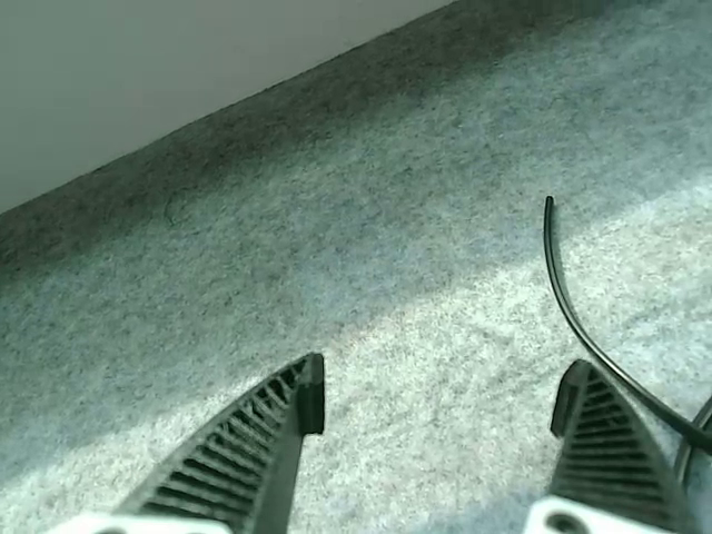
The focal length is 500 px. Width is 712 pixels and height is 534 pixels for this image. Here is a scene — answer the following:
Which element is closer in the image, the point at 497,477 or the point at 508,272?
the point at 497,477

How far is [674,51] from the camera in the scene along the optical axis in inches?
10.26

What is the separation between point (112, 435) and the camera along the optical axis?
228 millimetres

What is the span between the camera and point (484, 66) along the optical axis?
0.308 metres

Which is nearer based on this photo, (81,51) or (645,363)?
(645,363)

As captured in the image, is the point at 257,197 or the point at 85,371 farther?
the point at 257,197

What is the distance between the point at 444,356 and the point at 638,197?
10.7 cm

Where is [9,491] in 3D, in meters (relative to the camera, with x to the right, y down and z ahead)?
(-0.164, 0.102, 0.227)

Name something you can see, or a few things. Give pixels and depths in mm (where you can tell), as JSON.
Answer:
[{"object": "thin black cord", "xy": [567, 306]}, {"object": "pale wall", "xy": [167, 67], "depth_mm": 357}]

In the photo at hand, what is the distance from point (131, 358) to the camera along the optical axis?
10.01 inches

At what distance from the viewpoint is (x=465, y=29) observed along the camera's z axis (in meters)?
0.342

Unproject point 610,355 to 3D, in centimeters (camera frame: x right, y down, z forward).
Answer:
(8.5, 3.1, 17.7)

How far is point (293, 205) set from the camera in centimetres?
28.6

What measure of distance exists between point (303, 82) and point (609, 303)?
27.1 centimetres

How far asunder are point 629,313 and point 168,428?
19.4 cm

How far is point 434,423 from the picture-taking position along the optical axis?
18.3 centimetres

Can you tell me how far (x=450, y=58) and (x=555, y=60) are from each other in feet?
0.224

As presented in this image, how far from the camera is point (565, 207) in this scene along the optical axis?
0.222m
